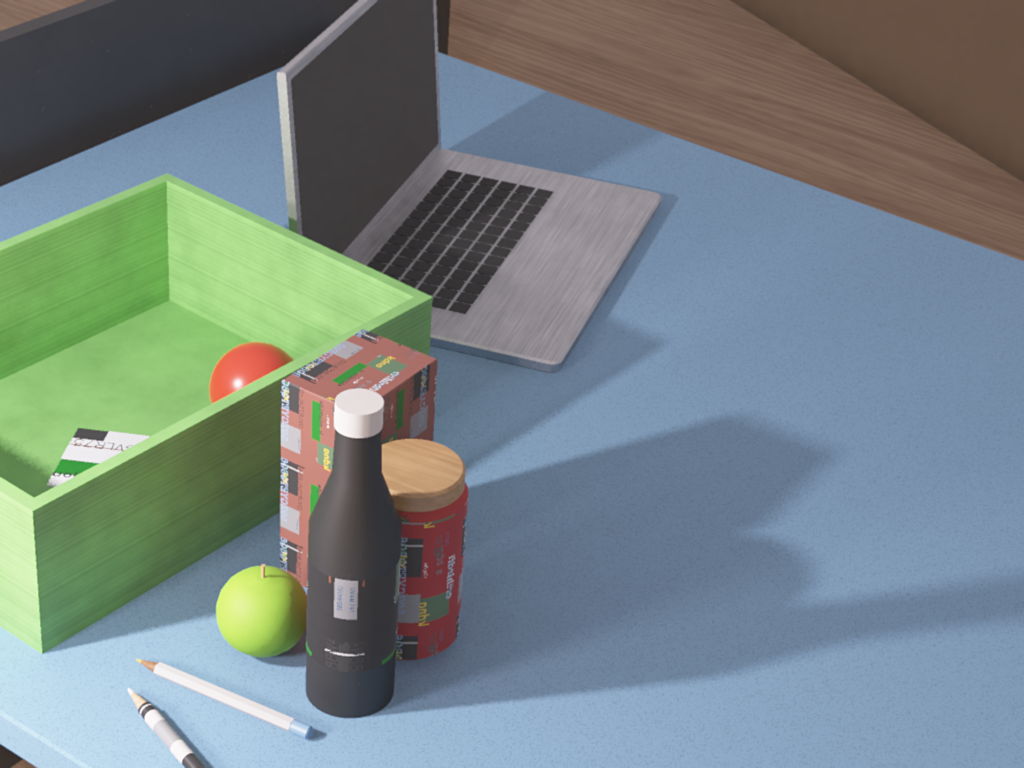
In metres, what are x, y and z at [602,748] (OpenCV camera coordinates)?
(0.060, 0.241, 1.349)

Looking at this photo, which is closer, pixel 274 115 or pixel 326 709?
pixel 326 709

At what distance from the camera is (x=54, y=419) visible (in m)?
1.630

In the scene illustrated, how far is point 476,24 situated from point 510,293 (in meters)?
2.629

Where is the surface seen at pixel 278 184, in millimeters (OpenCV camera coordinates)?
(-230, -197, 2014)

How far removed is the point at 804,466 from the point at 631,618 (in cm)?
25.8

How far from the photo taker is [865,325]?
1854mm

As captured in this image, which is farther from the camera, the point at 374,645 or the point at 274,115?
the point at 274,115

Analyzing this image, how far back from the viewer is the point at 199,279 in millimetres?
1764

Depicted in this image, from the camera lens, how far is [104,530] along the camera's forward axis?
1394 millimetres

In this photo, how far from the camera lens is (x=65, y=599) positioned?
4.556ft

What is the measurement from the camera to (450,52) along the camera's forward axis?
4233mm

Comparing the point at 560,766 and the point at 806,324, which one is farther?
the point at 806,324

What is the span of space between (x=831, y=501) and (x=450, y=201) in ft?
1.812

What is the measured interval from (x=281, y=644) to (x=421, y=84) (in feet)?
2.548

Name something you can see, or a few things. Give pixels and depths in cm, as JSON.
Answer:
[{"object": "pencil", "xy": [229, 699], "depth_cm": 135.4}, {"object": "laptop", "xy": [444, 207], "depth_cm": 196.7}]

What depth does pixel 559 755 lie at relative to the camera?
1341 mm

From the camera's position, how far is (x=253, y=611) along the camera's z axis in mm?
1369
